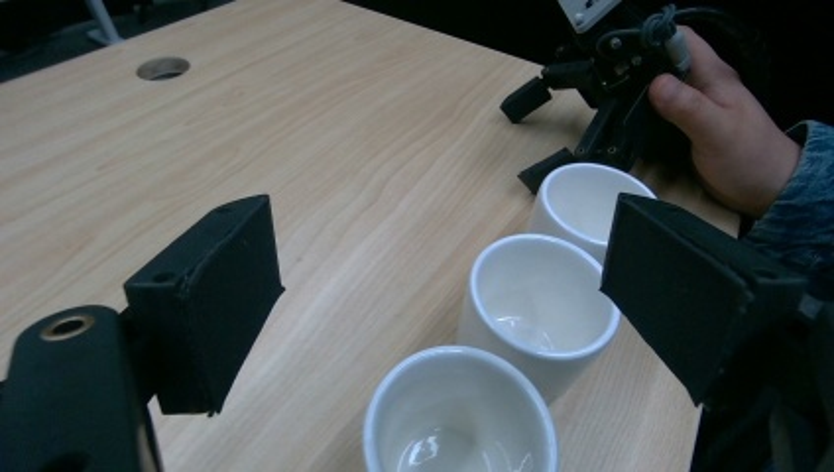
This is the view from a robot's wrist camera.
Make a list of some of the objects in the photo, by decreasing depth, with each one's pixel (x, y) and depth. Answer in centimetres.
white ceramic cup: [536, 301], 21.2 cm
white ceramic cup: [443, 408], 17.9 cm

